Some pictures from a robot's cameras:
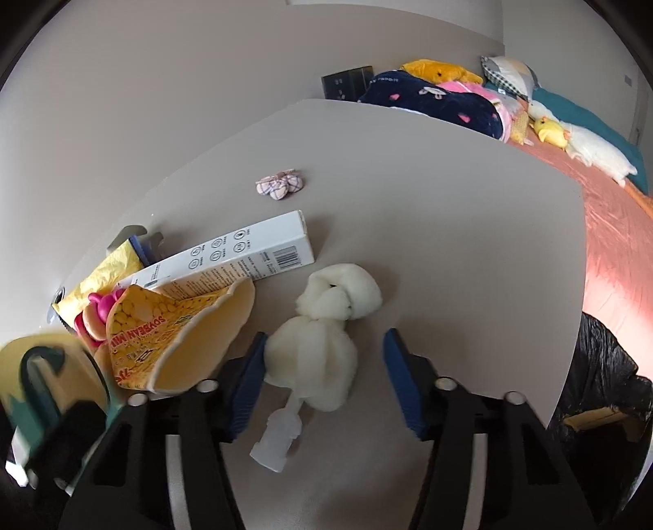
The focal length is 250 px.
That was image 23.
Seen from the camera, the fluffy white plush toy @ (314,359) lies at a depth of 0.099 m.
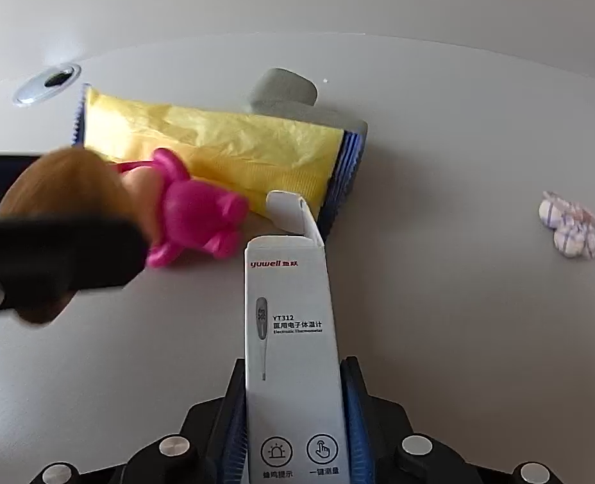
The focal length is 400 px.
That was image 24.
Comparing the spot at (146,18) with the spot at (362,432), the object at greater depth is the spot at (146,18).
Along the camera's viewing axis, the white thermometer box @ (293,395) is 0.096 m out.
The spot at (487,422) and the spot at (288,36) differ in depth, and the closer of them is the spot at (487,422).
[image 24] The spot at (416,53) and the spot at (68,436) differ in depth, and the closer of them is the spot at (68,436).
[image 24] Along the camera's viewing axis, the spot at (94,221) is 0.075 m out.
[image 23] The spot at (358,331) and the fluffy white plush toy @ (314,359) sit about 0.037 m from each other.
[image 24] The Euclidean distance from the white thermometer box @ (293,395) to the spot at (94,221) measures 0.065 m.
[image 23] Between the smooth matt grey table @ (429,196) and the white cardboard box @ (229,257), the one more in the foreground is the white cardboard box.
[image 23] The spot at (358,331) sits 0.129 m from the camera.
